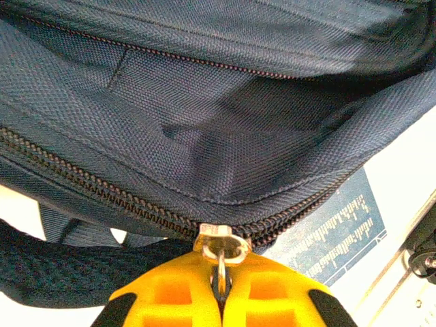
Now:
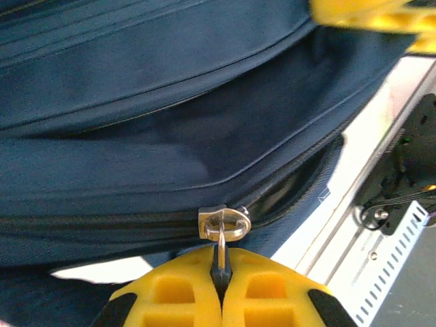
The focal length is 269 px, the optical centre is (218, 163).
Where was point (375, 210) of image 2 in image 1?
[426, 257]
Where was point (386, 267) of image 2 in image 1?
[428, 317]
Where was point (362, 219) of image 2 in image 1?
[411, 264]
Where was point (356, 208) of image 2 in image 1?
[406, 252]
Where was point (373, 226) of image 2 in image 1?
[421, 273]
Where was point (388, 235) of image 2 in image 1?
[434, 284]
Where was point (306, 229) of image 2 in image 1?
[358, 267]
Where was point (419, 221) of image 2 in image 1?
out of view
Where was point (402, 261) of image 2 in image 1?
out of view
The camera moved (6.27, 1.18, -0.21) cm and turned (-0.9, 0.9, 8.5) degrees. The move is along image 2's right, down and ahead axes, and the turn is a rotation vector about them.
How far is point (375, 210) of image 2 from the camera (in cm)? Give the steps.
Match in image 1: (426, 257)
Lens distortion: small
Without the rotation = (426, 257) rotated by (0.9, -0.9, -8.5) degrees = (429, 220)
Shift in x = 429 - 375 = 54 px
Pixels from centre = 429 - 218 = 211 px
Depth = (focal length * move right - pixels from centre * move ahead) / shift = (269 * 6.27 - 211 * (-0.21)) / 54 = (1686.63 - (-44.31)) / 54 = 1730.94 / 54 = 32.1 cm
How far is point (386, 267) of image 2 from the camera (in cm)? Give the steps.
Match in image 1: (428, 317)
Lens distortion: small
Without the rotation = (428, 317) rotated by (0.9, -0.9, -8.5) degrees = (439, 278)
Shift in x = 439 - 386 = 53 px
Pixels from centre = 439 - 218 = 221 px
Depth = (focal length * move right - pixels from centre * move ahead) / shift = (269 * 6.27 - 221 * (-0.21)) / 53 = (1686.63 - (-46.41)) / 53 = 1733.04 / 53 = 32.7 cm
